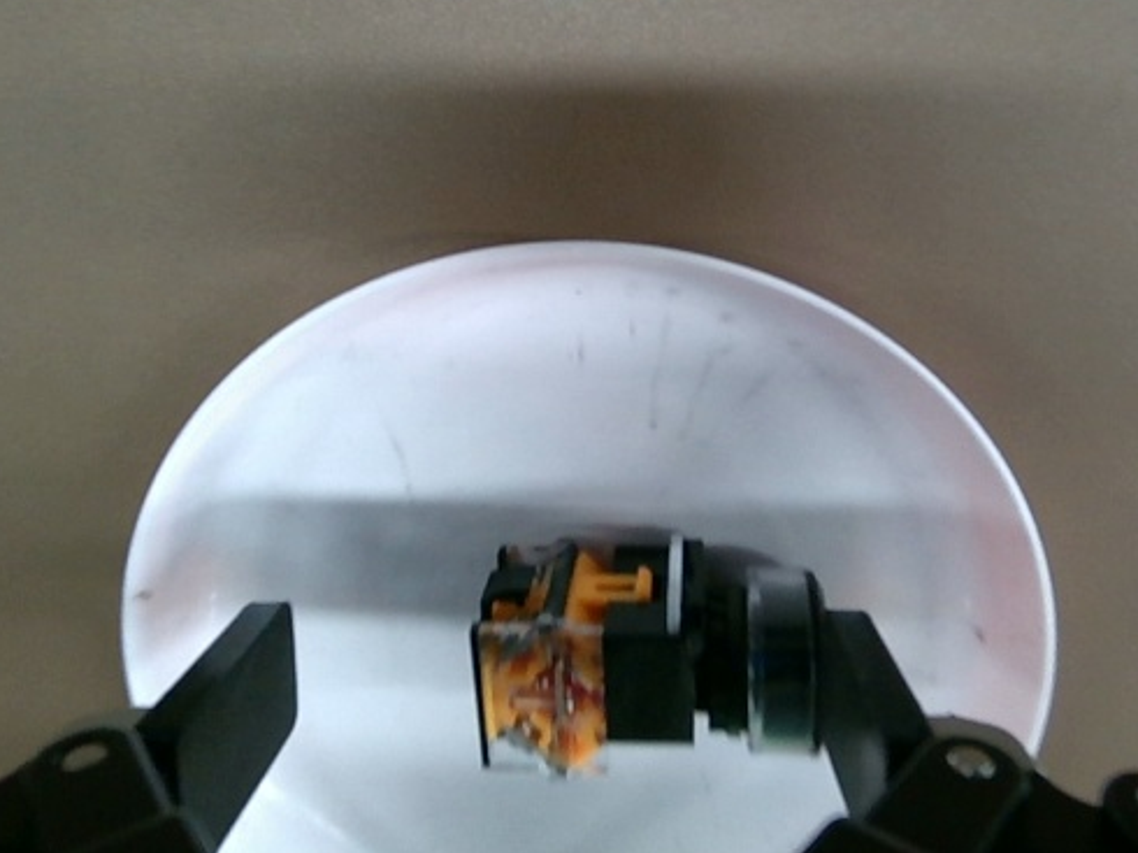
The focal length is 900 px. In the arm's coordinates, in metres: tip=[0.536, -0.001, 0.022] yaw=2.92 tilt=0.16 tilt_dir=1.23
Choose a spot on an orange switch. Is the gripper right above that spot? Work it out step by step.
Orange switch: at (621, 654)
Going straight down, the gripper lands at: (567, 623)
Gap right in the picture ≈ 0.010 m
Gap up in the picture ≈ -0.003 m
Picture right, in the arm's axes = (cos(yaw), sin(yaw)) = (cos(2.92), sin(2.92)) = (-0.976, 0.220)
Picture up, in the arm's axes = (-sin(yaw), cos(yaw)) = (-0.220, -0.976)
Move = gap right × picture right + gap up × picture up = 0.010 × (-0.976, 0.220) + (-0.003) × (-0.220, -0.976) = (-0.009, 0.005) m
Goal = tip + move = (0.536, -0.001) + (-0.009, 0.005) = (0.527, 0.004) m
Distance to move = √((-0.009)² + 0.005²) = 0.010 m
Lined up (within 0.02 m)? 0.010 < 0.02, so yes
